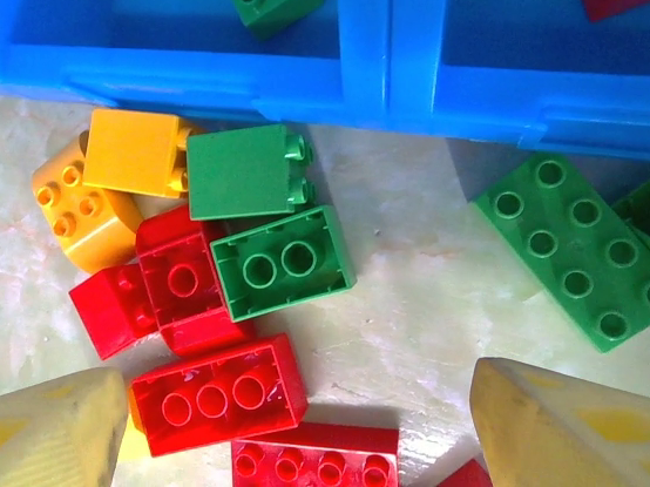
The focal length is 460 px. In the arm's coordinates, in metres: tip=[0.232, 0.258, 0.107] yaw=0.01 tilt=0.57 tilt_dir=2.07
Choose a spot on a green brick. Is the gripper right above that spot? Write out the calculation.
Green brick: at (582, 251)
Spot straight below the gripper: (365, 310)
Error right in the picture: about 0.073 m
Error up in the picture: about 0.023 m
Picture right, in the arm's axes = (cos(yaw), sin(yaw)) = (cos(0.01), sin(0.01)) = (1.000, 0.010)
Picture up, in the arm's axes = (-sin(yaw), cos(yaw)) = (-0.010, 1.000)
Move = error right * picture right + error up * picture up = 0.073 * (1.000, 0.010) + 0.023 * (-0.010, 1.000) = (0.073, 0.024) m
Target = tip + move = (0.232, 0.258) + (0.073, 0.024) = (0.305, 0.282) m
Distance to move = sqrt(0.073^2 + 0.024^2) = 0.077 m
Lined up (within 0.02 m)? 0.077 >= 0.02, so no
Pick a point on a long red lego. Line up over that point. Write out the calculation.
Long red lego: at (311, 454)
Spot straight below the gripper: (365, 310)
Error right in the picture: about -0.020 m
Error up in the picture: about -0.051 m
Picture right, in the arm's axes = (cos(yaw), sin(yaw)) = (cos(0.01), sin(0.01)) = (1.000, 0.010)
Picture up, in the arm's axes = (-sin(yaw), cos(yaw)) = (-0.010, 1.000)
Move = error right * picture right + error up * picture up = -0.020 * (1.000, 0.010) + (-0.051) * (-0.010, 1.000) = (-0.019, -0.051) m
Target = tip + move = (0.232, 0.258) + (-0.019, -0.051) = (0.213, 0.207) m
Distance to move = sqrt((-0.019)^2 + (-0.051)^2) = 0.054 m
Lined up before moving (within 0.02 m)? 0.054 >= 0.02, so no
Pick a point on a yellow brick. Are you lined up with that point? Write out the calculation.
Yellow brick: at (136, 155)
Spot straight below the gripper: (365, 310)
Error right in the picture: about -0.082 m
Error up in the picture: about 0.063 m
Picture right, in the arm's axes = (cos(yaw), sin(yaw)) = (cos(0.01), sin(0.01)) = (1.000, 0.010)
Picture up, in the arm's axes = (-sin(yaw), cos(yaw)) = (-0.010, 1.000)
Move = error right * picture right + error up * picture up = -0.082 * (1.000, 0.010) + 0.063 * (-0.010, 1.000) = (-0.083, 0.062) m
Target = tip + move = (0.232, 0.258) + (-0.083, 0.062) = (0.149, 0.320) m
Distance to move = sqrt((-0.083)^2 + 0.062^2) = 0.104 m
Lined up (within 0.02 m)? 0.104 >= 0.02, so no
